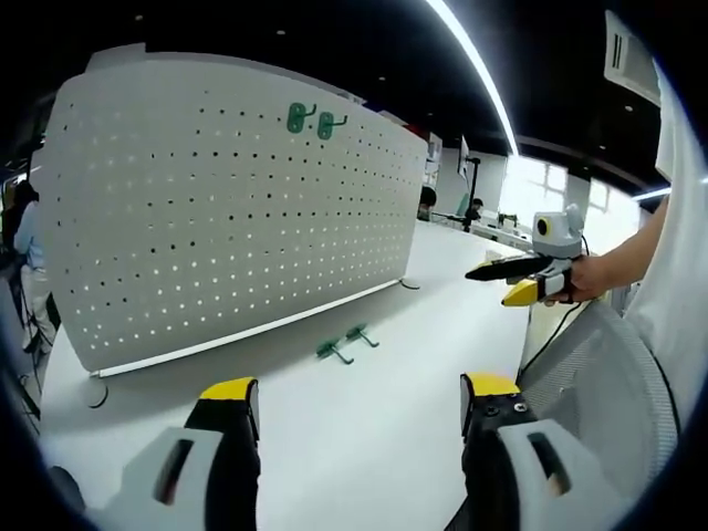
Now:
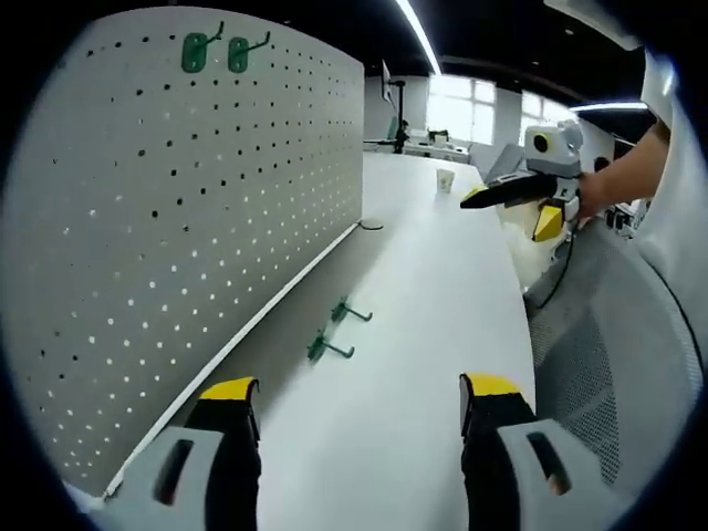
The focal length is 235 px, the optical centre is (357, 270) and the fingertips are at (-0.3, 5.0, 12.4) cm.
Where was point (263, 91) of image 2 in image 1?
[340, 156]
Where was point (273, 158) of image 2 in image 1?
[336, 208]
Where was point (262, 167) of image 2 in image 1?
[326, 212]
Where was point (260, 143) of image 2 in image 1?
[329, 194]
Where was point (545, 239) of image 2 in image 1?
[514, 305]
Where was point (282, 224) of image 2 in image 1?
[322, 260]
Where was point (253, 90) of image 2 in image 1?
[333, 154]
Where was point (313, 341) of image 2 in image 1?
[324, 344]
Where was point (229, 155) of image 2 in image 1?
[299, 196]
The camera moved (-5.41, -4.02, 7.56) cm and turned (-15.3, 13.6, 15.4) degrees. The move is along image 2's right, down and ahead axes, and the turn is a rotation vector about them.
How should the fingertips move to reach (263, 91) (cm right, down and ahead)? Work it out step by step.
Same point in image 1: (340, 156)
Lens distortion: too large to triangulate
Depth: about 18.2 cm
Right of the camera: about -10.1 cm
Down from the camera: about -19.3 cm
Offset = (right, down, depth) - fingertips = (-10.1, -19.3, 18.2) - (-0.3, 5.0, 12.4) = (-9.8, -24.3, 5.8) cm
Between the fingers? no
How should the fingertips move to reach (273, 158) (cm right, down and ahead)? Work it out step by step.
Same point in image 1: (336, 208)
Lens distortion: too large to triangulate
Depth: about 23.8 cm
Right of the camera: about -9.8 cm
Down from the camera: about -13.0 cm
Offset = (right, down, depth) - fingertips = (-9.8, -13.0, 23.8) - (-0.3, 5.0, 12.4) = (-9.5, -18.0, 11.4) cm
Between the fingers? no
